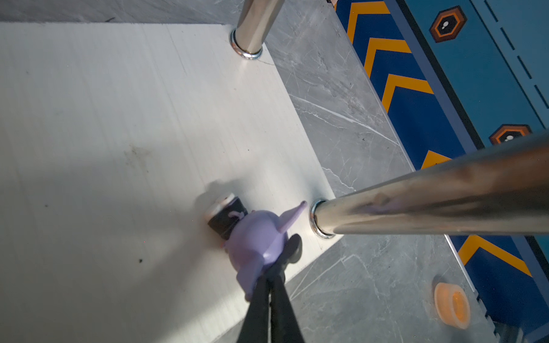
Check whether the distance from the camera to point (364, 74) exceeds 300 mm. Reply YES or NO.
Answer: YES.
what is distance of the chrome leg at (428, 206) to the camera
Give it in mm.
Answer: 96 mm.
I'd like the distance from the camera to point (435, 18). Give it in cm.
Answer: 34.7 cm.
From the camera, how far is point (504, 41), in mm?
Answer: 298 mm.
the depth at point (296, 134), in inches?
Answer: 7.2 in.
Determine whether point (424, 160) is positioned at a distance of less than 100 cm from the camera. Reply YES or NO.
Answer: YES.
